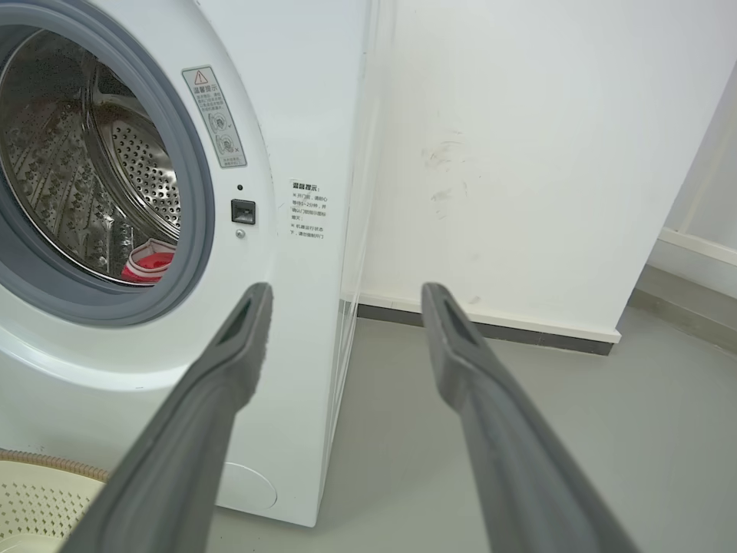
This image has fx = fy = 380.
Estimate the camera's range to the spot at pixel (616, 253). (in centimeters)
Roughly 91.1 cm.

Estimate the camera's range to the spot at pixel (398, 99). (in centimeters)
Roughly 80.4 cm.

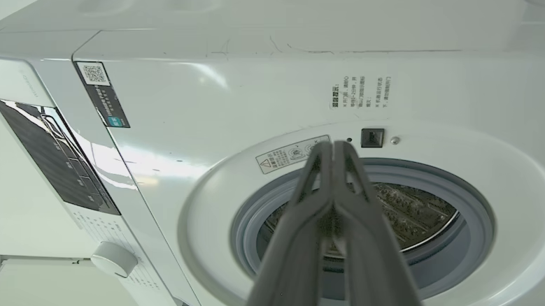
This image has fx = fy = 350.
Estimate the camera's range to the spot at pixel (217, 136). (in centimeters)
Roughly 32.2 cm.

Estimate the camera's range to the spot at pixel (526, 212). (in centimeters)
Roughly 36.8 cm.

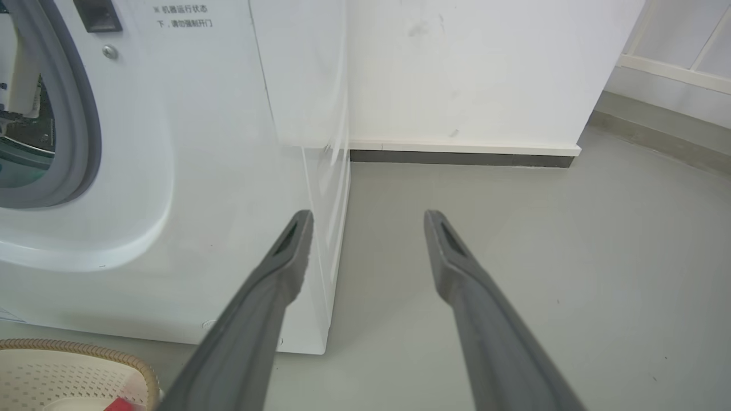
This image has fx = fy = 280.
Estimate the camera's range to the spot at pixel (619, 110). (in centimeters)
Roughly 104.1 cm.

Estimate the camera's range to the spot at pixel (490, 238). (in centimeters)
Roughly 64.9 cm.

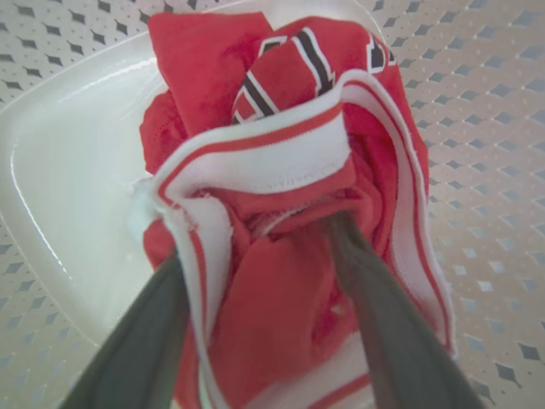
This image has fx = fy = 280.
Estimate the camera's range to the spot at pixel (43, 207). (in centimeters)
Roughly 18.1 cm.

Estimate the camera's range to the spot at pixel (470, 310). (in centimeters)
Roughly 14.2 cm.

